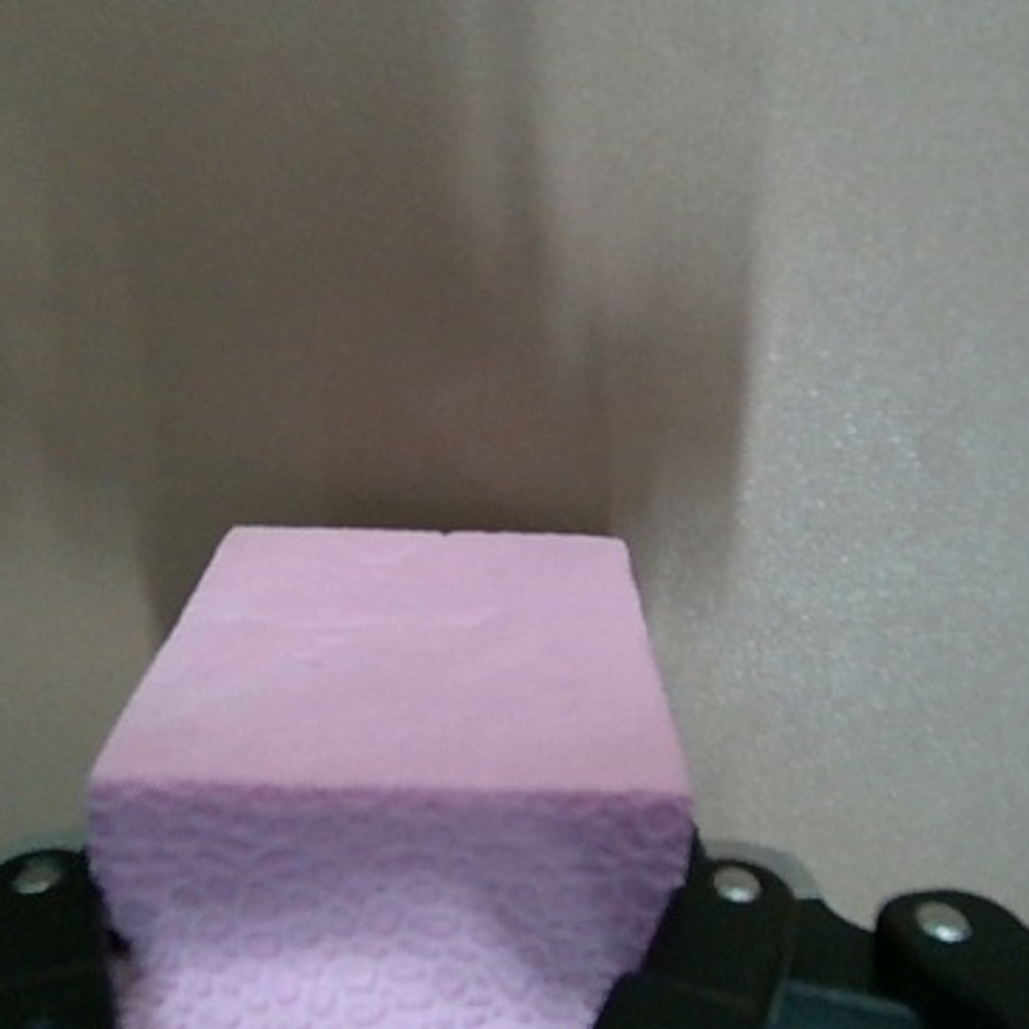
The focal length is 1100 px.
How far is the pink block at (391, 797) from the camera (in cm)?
11.2
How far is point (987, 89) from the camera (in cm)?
14.7
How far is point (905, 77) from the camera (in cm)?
14.8
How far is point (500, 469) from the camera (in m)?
0.169
